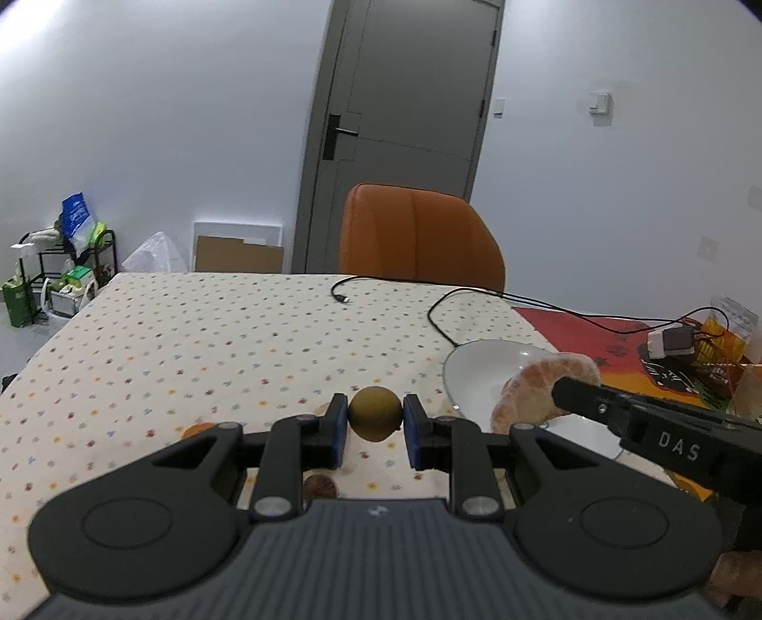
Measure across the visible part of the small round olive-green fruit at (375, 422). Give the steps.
Real span: about 2.2 cm
Opposite edges: (375, 386), (375, 442)
Span in the image = 442 - 386 = 56 px
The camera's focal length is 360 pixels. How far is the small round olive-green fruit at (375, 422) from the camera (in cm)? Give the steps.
Depth = focal length * real span / span in the image = 360 * 2.2 / 56 = 14.1 cm
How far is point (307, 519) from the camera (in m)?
0.055
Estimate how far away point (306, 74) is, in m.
1.374
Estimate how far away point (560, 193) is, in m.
1.147
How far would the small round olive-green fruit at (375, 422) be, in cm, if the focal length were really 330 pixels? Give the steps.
Depth = focal length * real span / span in the image = 330 * 2.2 / 56 = 13.0 cm
